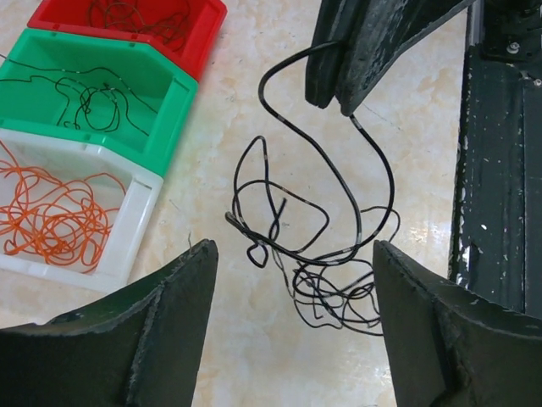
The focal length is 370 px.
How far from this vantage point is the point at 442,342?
0.250 ft

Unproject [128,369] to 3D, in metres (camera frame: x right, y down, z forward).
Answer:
(-0.028, 0.033, 0.075)

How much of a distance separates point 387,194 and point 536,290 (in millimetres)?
164

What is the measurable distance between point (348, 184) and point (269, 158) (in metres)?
0.091

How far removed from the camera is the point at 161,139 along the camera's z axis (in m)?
0.381

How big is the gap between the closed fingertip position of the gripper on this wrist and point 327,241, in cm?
22.3

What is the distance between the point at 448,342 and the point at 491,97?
16.86 inches

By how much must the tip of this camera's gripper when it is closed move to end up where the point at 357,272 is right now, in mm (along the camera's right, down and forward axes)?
(75, 48, 203)

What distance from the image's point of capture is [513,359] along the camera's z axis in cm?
5.1

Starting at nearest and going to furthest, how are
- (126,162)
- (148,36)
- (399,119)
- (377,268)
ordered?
1. (377,268)
2. (126,162)
3. (148,36)
4. (399,119)

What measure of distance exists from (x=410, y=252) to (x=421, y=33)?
28.5 centimetres

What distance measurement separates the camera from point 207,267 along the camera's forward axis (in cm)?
13.5

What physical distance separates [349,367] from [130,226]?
0.780 ft

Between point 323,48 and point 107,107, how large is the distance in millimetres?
422

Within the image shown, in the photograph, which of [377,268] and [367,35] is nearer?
[367,35]

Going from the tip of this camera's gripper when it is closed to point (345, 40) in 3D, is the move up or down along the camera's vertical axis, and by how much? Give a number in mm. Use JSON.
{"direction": "up", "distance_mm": 57}

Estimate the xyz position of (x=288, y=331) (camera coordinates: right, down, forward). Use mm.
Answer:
(16, 118, 338)

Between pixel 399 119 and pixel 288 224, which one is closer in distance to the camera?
pixel 288 224

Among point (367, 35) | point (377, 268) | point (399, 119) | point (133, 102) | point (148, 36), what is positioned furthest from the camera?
point (133, 102)

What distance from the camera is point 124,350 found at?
0.239ft

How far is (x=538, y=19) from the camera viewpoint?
1.403ft

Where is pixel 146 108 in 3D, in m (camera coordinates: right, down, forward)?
(-0.146, -0.111, 0.439)

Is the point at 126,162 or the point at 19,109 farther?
the point at 19,109

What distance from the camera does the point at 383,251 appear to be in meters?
0.138

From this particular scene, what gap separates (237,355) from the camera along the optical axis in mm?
334

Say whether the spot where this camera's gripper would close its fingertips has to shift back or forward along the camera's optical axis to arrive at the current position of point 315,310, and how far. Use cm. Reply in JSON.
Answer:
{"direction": "forward", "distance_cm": 19.3}

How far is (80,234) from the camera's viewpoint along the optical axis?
375mm
